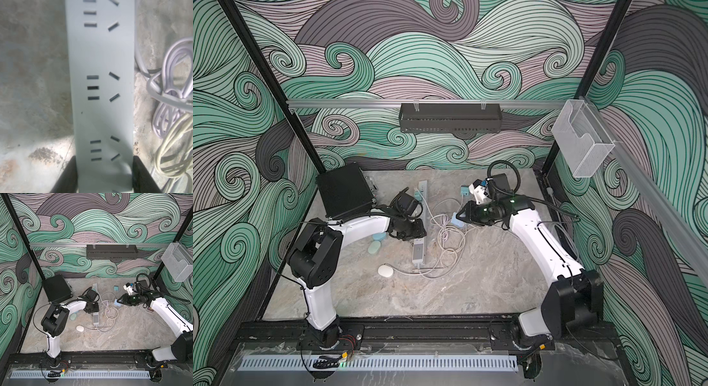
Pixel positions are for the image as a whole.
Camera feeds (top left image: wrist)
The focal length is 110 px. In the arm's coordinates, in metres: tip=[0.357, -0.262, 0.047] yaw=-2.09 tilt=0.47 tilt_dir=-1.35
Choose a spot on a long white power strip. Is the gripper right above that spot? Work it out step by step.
Long white power strip: pixel (102, 58)
Spot straight below the gripper: (103, 159)
Gap right in the picture: about -0.005 m
Gap up in the picture: about 0.078 m
Picture right, in the arm's axes = (cos(yaw), sin(yaw)) = (cos(-2.09), sin(-2.09)) = (-0.496, -0.868)
Picture up, in the arm's axes = (-sin(yaw), cos(yaw)) = (0.868, -0.496)
Move = gap right * picture right + gap up * picture up = -0.005 * (-0.496, -0.868) + 0.078 * (0.868, -0.496) = (0.070, -0.034) m
New position = tip + move = (0.357, -0.262) + (0.070, -0.034) = (0.427, -0.296) m
Distance to move = sqrt(0.070^2 + (-0.034)^2) = 0.078 m
Lined up (within 0.02 m)? 0.078 >= 0.02, so no
